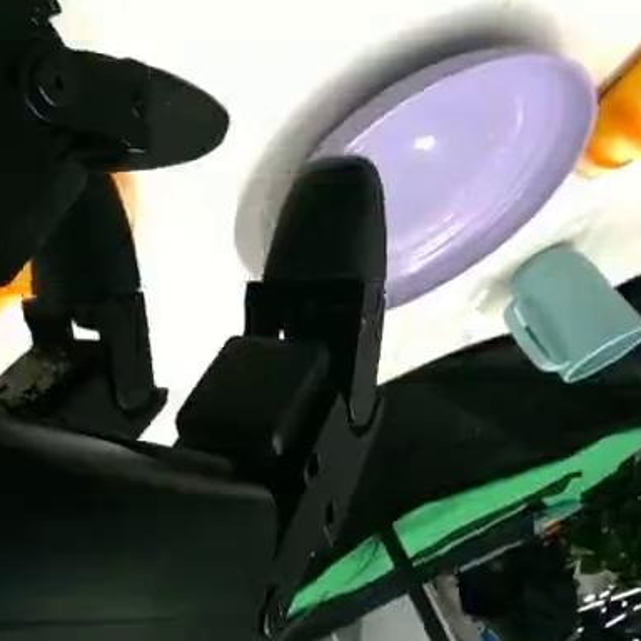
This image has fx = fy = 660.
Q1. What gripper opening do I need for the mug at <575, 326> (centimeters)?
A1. 11.1 centimeters

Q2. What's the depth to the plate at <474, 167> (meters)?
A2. 0.370 meters

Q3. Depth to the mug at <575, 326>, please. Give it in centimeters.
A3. 50.2 centimeters

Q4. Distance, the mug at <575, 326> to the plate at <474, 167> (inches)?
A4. 7.7 inches

